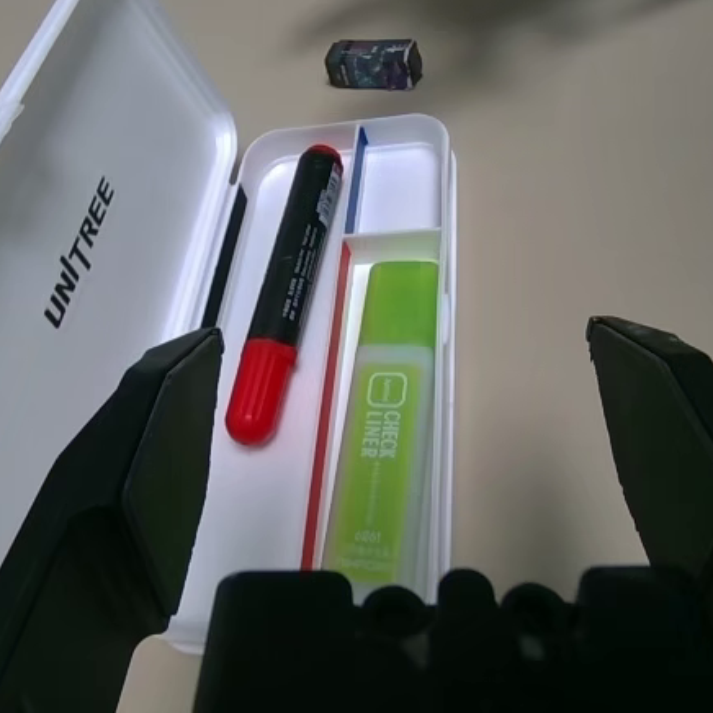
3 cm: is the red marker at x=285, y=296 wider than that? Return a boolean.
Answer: False
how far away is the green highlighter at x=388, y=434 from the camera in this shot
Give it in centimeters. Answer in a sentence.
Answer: The distance between the lens and the green highlighter at x=388, y=434 is 18.5 cm.
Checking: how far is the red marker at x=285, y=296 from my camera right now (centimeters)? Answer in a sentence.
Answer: The camera is separated from the red marker at x=285, y=296 by 21.8 cm.
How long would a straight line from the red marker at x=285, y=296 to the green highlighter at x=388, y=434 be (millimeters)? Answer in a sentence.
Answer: The estimated distance from the green highlighter at x=388, y=434 to the red marker at x=285, y=296 is 62 mm.
